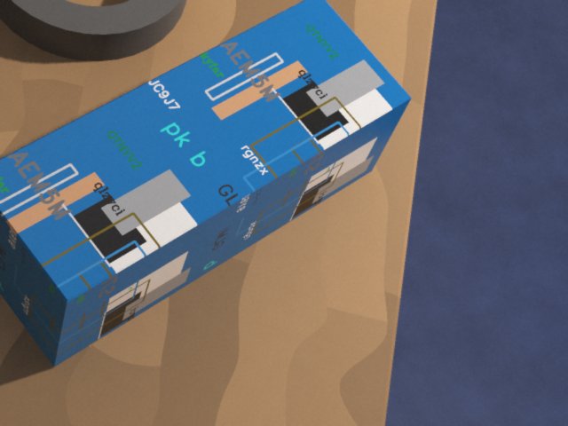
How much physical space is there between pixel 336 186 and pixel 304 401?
0.12 meters

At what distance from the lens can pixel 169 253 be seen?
0.61 metres

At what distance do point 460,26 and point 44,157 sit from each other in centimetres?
149.1

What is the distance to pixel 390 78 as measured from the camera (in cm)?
66.3

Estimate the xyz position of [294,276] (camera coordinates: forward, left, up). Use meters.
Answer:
(0.682, -0.005, -0.032)

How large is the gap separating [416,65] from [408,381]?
3.299ft

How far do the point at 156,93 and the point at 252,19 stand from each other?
0.463 feet

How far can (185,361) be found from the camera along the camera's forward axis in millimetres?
646

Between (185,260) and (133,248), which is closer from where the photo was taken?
(133,248)

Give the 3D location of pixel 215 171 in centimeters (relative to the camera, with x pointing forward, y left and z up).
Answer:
(61.6, 3.1, 1.9)

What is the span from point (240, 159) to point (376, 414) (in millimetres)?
142

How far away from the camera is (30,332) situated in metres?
0.63

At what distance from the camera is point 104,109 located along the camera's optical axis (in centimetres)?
61.9

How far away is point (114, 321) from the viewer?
635 mm

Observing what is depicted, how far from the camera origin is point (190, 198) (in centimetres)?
60.6

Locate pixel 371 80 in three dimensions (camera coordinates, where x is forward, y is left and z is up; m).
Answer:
(0.660, -0.042, 0.064)

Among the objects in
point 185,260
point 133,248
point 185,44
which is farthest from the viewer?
point 185,44

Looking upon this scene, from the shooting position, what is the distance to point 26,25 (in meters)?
0.70

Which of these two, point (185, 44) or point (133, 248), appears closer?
point (133, 248)

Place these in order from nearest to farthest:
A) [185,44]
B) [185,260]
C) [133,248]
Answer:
[133,248] < [185,260] < [185,44]

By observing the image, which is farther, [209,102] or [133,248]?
[209,102]

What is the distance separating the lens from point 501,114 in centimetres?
196.0

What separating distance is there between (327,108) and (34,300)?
0.16 meters
